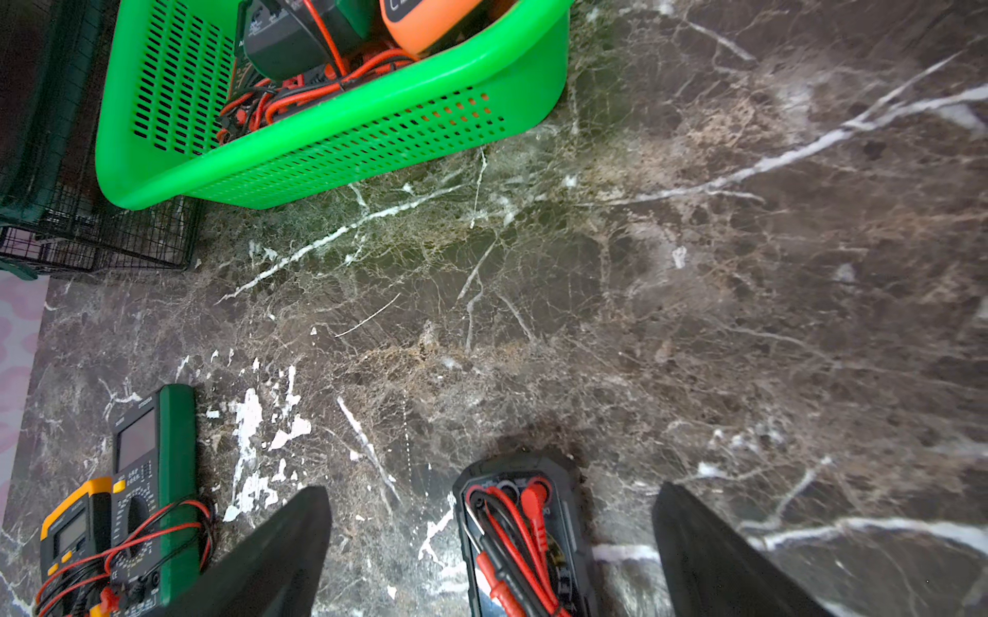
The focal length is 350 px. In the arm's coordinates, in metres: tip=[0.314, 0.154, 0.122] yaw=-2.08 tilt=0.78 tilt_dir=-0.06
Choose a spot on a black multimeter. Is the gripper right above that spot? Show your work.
Black multimeter: pixel (572, 514)
Where the gripper would land: (563, 454)
Gap right in the image: about 0.005 m
Gap up in the image: about -0.023 m
Image right, in the arm's axes = (cos(yaw), sin(yaw)) = (cos(-2.08), sin(-2.08)) = (-0.487, -0.873)
Image up, in the arm's axes = (-sin(yaw), cos(yaw)) = (0.873, -0.487)
Move = gap right * image right + gap up * image up = 0.005 * (-0.487, -0.873) + (-0.023) * (0.873, -0.487) = (-0.023, 0.007) m
Goal = tip + move = (0.314, 0.154) + (-0.023, 0.007) = (0.291, 0.161) m
Distance to move = sqrt((-0.023)^2 + 0.007^2) = 0.024 m
Lined up (within 0.02 m)? 0.024 >= 0.02, so no
